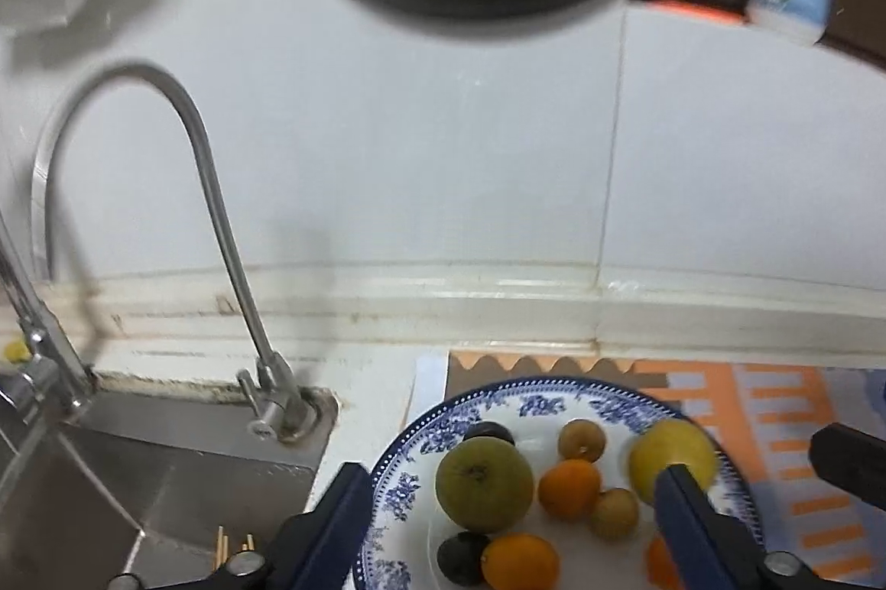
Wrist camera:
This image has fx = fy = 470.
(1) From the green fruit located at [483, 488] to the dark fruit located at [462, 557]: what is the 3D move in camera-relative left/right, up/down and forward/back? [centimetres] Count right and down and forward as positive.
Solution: [-1.0, +3.2, -0.8]
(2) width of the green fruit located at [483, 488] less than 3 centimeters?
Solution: no
